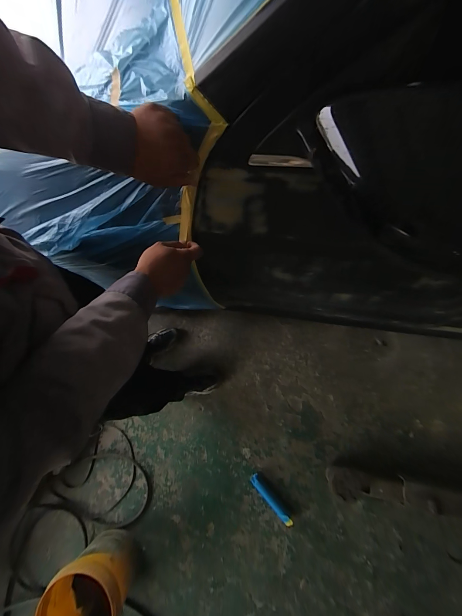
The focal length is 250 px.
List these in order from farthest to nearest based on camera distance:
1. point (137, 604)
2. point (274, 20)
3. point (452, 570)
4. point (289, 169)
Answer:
point (452, 570) → point (137, 604) → point (289, 169) → point (274, 20)

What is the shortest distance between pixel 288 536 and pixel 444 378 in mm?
1048

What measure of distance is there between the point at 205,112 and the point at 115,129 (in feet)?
0.427

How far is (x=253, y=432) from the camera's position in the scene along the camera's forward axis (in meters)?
1.134

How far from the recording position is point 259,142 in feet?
1.244

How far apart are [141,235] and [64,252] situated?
22.5 cm

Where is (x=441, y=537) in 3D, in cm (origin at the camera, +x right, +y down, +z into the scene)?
(85.3, 93.0, 101.4)

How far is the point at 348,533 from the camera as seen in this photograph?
1.052m

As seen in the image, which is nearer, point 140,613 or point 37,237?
point 37,237

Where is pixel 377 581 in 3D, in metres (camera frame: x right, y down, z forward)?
(0.587, 1.100, 1.006)

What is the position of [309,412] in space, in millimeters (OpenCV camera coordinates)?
(368, 488, 1172)

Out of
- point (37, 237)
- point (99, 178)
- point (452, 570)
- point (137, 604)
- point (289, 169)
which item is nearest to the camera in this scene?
point (289, 169)

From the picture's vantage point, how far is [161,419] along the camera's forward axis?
1140mm

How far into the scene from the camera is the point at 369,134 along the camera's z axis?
274 millimetres

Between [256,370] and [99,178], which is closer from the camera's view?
[99,178]

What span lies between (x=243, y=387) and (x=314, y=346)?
0.396 m

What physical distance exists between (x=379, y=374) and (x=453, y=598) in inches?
35.06

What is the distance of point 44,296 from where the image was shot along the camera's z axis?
36.2 cm

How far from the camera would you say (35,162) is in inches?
18.52

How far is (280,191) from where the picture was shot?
41.7 centimetres

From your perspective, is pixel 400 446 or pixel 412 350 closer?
pixel 400 446

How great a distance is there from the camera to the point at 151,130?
0.328 meters

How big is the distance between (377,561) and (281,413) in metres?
0.682
